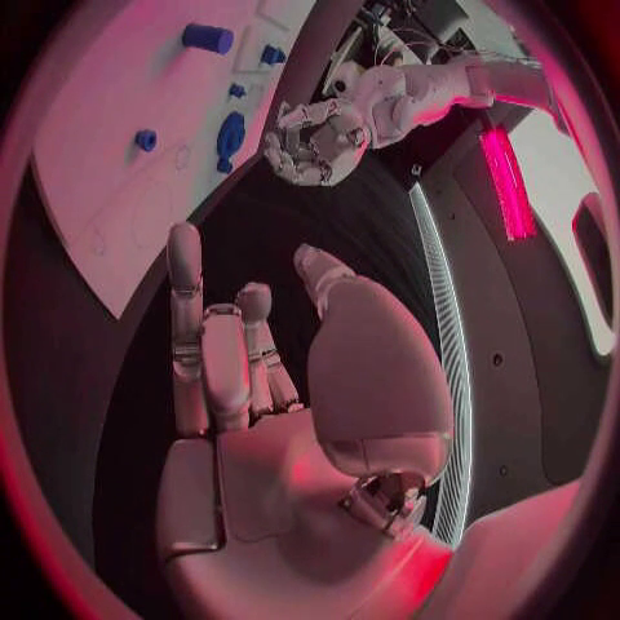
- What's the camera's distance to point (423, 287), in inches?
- 68.9 in
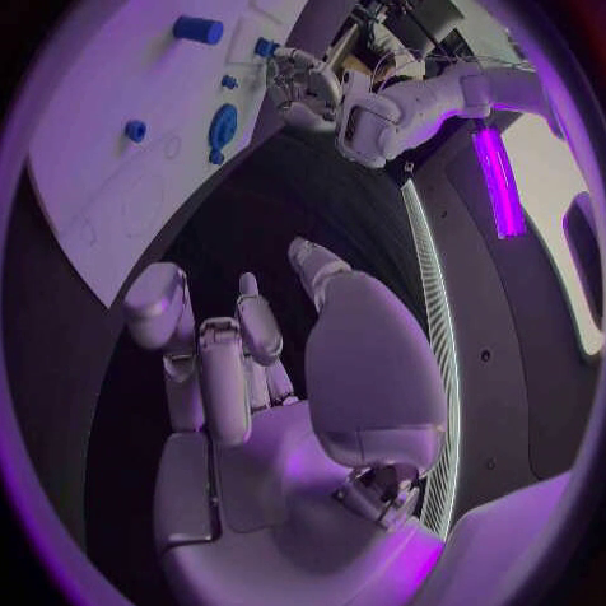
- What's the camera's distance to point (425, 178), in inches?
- 91.1 in
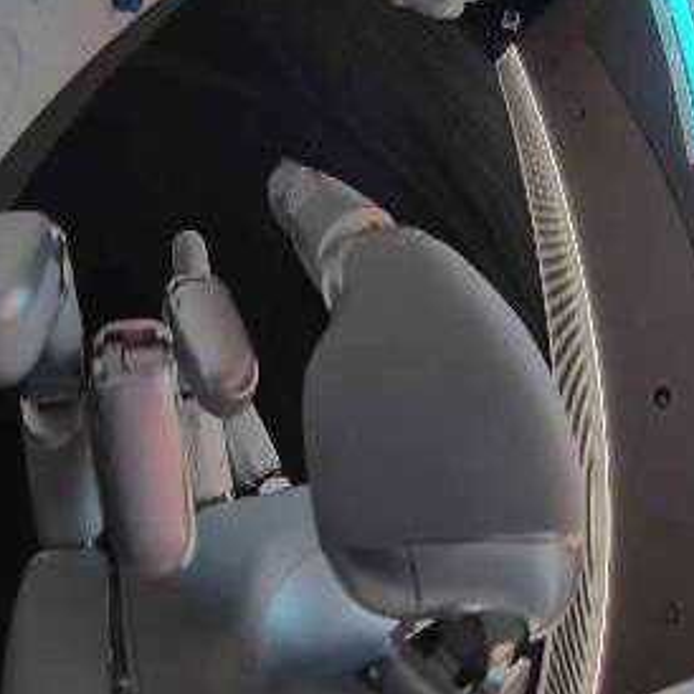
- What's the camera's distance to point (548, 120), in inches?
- 87.4 in
